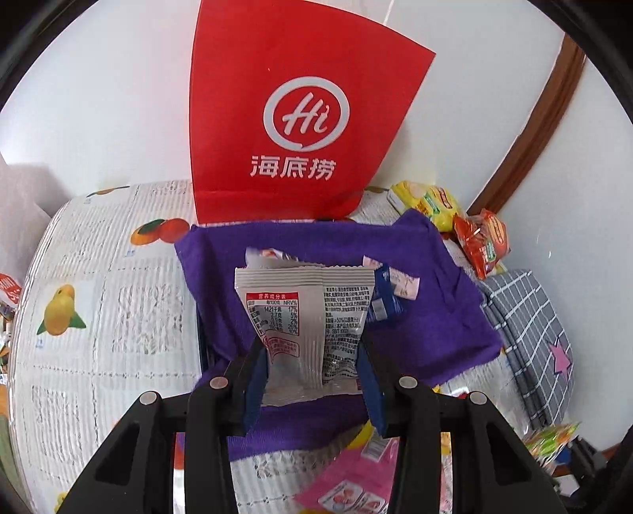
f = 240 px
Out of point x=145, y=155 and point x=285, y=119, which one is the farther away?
Point x=145, y=155
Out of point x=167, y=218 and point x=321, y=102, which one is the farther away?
Point x=167, y=218
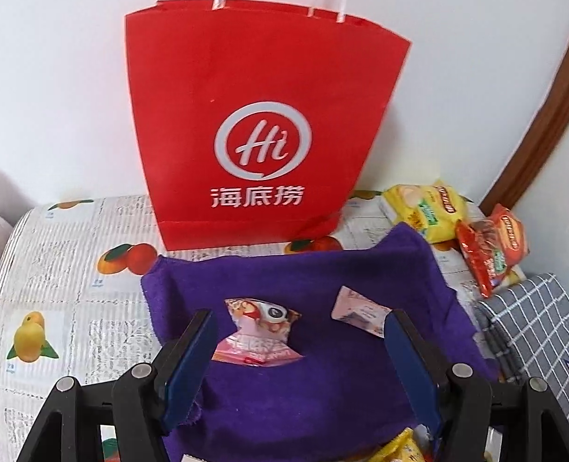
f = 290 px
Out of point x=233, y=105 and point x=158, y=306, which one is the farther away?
Point x=158, y=306
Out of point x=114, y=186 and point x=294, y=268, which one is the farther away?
Point x=114, y=186
